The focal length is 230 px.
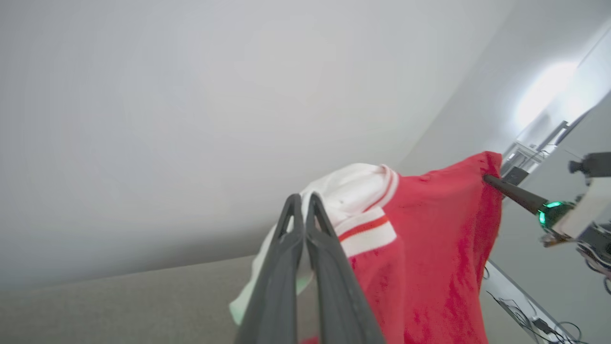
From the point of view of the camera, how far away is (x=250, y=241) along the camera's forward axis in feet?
1.696

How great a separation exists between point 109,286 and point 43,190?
0.150 meters

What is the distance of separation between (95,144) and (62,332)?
0.195m

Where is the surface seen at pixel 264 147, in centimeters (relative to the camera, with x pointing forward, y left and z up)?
(39.5, 6.7, 2.7)

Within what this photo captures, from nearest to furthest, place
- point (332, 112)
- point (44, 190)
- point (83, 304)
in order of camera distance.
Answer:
point (83, 304)
point (44, 190)
point (332, 112)

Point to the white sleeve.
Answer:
(353,186)

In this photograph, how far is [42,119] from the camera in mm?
236

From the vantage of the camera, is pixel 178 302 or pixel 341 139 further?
pixel 341 139

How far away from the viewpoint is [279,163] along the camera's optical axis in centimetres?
43.0

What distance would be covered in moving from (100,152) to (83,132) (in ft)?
0.097

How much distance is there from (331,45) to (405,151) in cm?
38.8

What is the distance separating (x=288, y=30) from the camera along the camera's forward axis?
0.995 feet

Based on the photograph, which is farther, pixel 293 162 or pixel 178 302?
pixel 293 162

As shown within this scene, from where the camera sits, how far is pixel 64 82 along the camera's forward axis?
22.8cm

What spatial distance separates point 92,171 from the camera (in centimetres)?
28.9

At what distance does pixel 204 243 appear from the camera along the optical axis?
0.453 m

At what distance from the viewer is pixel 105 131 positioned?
0.272 metres

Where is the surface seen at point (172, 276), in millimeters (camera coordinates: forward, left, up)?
(283, 162, -139)
